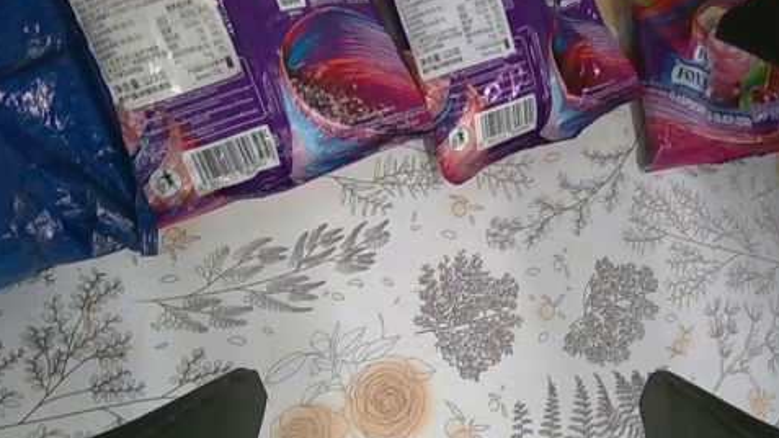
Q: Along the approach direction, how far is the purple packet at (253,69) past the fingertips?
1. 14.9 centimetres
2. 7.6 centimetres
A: 1
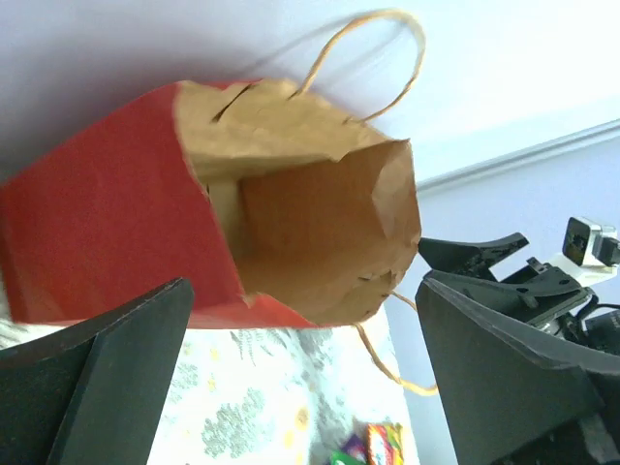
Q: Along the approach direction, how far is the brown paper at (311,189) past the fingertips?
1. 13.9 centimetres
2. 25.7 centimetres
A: 2
